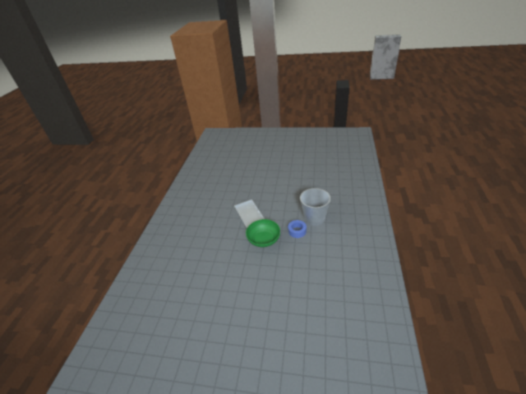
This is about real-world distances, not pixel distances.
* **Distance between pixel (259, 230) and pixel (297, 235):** 11.1cm
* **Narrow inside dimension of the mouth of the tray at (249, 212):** 5.6cm
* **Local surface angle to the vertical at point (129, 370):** 90 deg
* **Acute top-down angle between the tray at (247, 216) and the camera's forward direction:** 20 deg
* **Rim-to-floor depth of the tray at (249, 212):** 0.8cm
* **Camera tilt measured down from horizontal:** 40 deg
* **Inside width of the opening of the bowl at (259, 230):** 9.1cm
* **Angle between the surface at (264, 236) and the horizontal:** 0 deg
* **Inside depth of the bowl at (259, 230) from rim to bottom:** 2.8cm
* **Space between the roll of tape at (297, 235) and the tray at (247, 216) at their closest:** 7.2cm
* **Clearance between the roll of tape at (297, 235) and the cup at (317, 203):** 1.3cm
